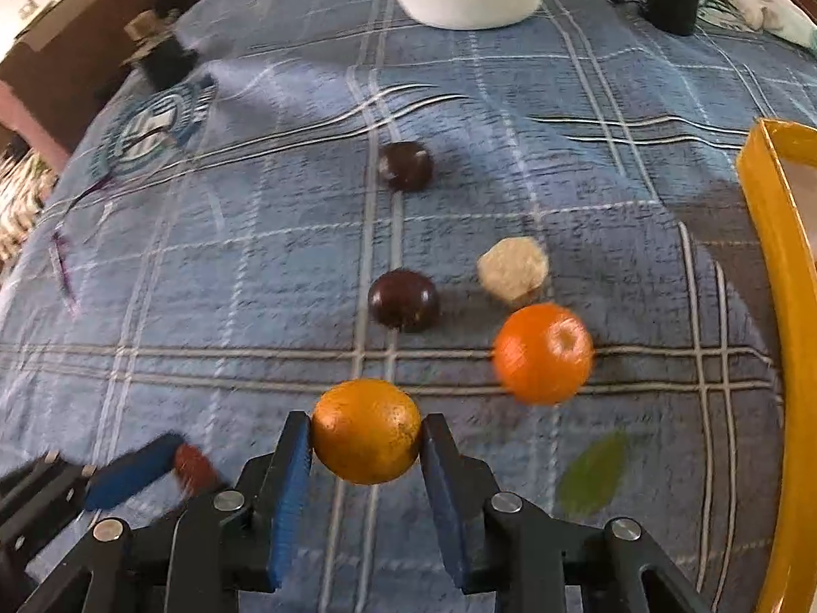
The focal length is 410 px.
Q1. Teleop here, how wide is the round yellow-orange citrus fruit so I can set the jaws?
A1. Approx. 3.1 cm.

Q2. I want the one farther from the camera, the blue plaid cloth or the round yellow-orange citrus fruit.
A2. The blue plaid cloth.

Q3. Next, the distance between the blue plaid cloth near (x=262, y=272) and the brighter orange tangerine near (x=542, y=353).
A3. Approx. 14.6 cm.

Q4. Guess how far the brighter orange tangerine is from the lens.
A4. Approx. 12.9 cm.

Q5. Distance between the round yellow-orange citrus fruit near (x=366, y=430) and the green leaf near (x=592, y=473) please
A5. Approx. 9.5 cm.

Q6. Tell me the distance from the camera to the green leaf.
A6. Approx. 13.0 cm.

